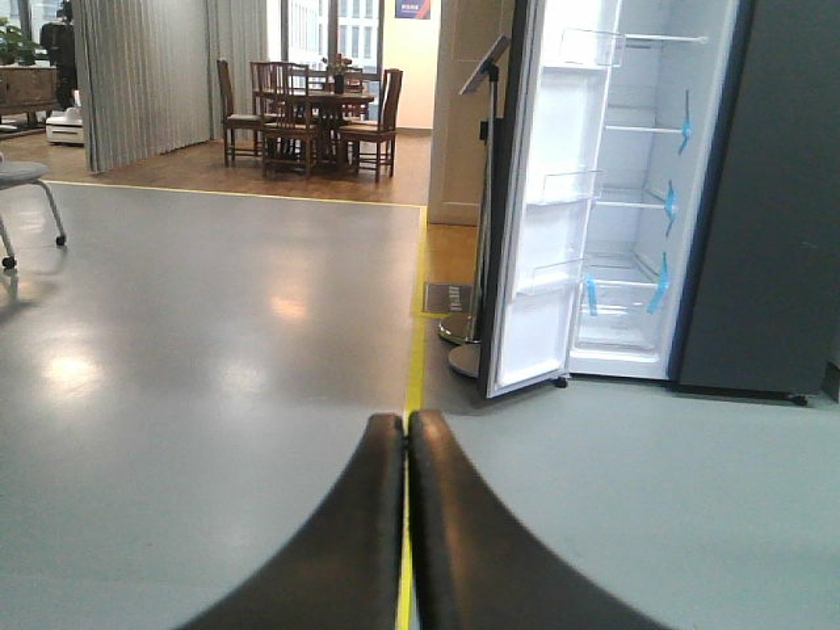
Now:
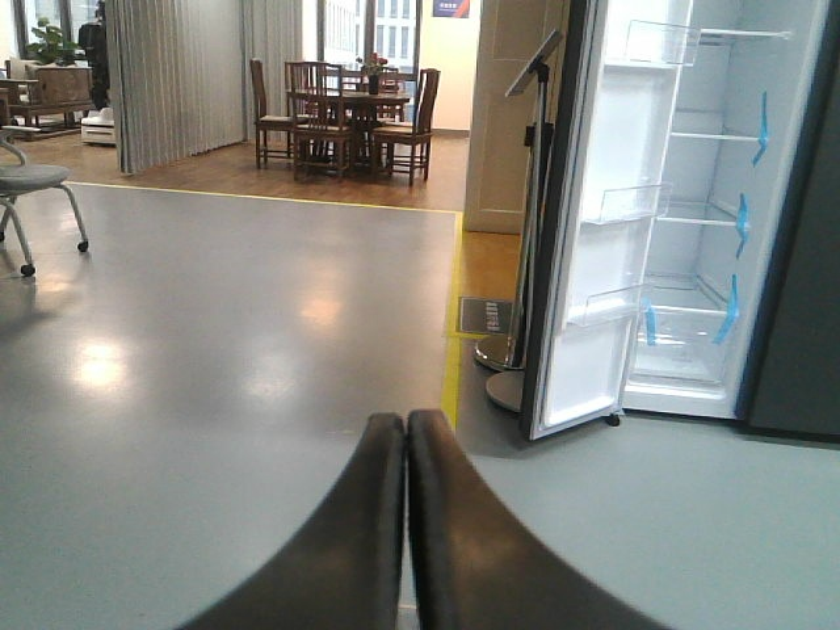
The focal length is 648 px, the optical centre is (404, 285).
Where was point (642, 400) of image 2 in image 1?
[586, 365]
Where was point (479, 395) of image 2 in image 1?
[443, 365]
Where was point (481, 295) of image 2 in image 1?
[444, 280]
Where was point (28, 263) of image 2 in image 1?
[9, 256]
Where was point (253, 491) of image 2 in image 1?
[241, 447]
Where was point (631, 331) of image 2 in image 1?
[575, 302]
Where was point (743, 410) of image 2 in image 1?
[674, 371]
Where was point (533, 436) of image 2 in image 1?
[489, 395]
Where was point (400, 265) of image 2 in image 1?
[368, 255]
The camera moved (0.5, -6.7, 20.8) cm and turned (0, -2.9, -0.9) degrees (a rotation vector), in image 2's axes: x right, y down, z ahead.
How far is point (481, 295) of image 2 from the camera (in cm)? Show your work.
In image 1: (444, 280)
Lens distortion: small
Corrected for the turn = (444, 280) rotated by (0, 2.9, 0.9) degrees = (477, 281)
Parallax in y = 281 - 295 = -14 px
Pixels from centre = 281 - 285 = -4 px
Depth = (focal length * move down - pixels from centre * move ahead) / parallax = (648 * (-6.7) - (-4) * 20.8) / (-14) = (-4341.6 - (-83.2)) / (-14) = -4258.4 / (-14) = 304.2 cm
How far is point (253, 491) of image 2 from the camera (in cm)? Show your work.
In image 1: (241, 447)
Lens distortion: small
Corrected for the turn = (241, 447) rotated by (0, 2.9, 0.9) degrees = (273, 443)
Parallax in y = 443 - 491 = -48 px
Pixels from centre = 443 - 285 = 158 px
Depth = (focal length * move down - pixels from centre * move ahead) / parallax = (648 * (-6.7) - 158 * 20.8) / (-48) = (-4341.6 - 3286.4) / (-48) = -7628 / (-48) = 158.9 cm
